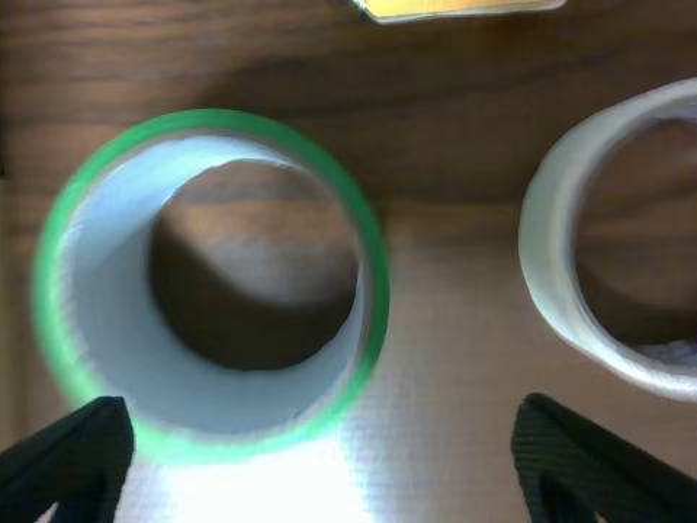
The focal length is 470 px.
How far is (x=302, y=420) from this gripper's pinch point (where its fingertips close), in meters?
0.024

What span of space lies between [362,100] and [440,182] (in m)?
0.037

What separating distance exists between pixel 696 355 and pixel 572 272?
0.151ft

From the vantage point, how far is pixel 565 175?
14.0 cm

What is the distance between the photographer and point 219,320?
0.162 metres

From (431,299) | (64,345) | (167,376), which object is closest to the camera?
(64,345)

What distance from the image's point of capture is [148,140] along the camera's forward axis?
11.1 cm

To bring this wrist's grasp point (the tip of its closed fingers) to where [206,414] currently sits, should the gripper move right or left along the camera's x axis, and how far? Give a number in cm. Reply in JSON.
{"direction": "left", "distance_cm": 3.4}

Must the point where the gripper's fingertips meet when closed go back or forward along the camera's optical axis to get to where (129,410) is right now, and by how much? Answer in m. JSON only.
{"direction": "forward", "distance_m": 0.024}

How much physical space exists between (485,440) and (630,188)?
0.098 m

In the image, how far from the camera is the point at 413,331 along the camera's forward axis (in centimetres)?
16.3

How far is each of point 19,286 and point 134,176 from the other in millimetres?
80

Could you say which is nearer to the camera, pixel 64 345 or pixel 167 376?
pixel 64 345

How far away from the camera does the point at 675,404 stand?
0.166m

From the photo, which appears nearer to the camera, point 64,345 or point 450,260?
point 64,345

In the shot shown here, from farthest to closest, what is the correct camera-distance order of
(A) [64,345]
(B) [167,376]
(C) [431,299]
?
(C) [431,299] > (B) [167,376] > (A) [64,345]

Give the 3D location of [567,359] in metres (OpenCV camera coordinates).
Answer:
(0.074, 0.033, 0.165)

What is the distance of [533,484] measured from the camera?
89mm

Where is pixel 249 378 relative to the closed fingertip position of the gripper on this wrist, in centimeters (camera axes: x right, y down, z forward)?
(-2.8, 0.6, 6.6)

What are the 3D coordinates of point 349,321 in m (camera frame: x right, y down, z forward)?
(0.000, 0.020, 0.160)

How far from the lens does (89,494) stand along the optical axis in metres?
0.080

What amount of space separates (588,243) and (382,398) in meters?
0.087

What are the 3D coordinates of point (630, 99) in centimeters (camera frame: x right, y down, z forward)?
(8.9, -5.1, 15.3)

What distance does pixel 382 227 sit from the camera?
15.9cm

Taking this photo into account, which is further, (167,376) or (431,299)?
(431,299)

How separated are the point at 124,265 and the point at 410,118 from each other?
10.3 centimetres

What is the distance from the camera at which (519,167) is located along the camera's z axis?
0.158 m
